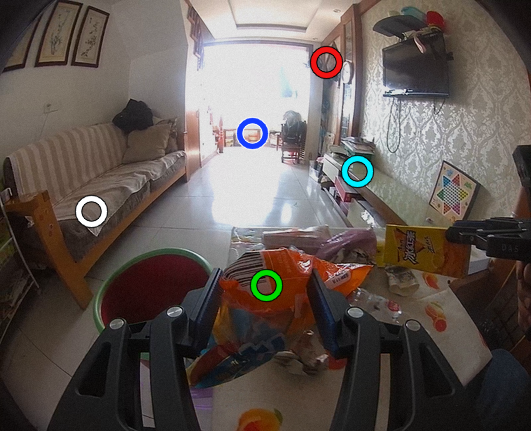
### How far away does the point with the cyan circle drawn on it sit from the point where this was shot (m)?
1.41 meters

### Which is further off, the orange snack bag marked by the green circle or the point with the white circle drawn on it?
The point with the white circle drawn on it

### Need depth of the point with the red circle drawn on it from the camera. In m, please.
2.48 meters

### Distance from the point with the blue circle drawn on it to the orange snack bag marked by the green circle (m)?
4.97 meters

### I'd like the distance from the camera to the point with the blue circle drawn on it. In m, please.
4.55 meters

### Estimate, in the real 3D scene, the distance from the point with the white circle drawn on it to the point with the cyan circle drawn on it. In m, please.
1.73 meters

